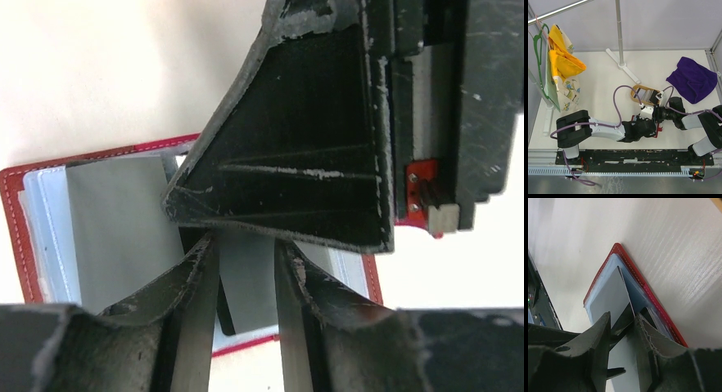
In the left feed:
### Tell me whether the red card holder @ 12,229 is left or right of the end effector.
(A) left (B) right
A

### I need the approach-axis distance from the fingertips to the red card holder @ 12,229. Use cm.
0.6 cm.

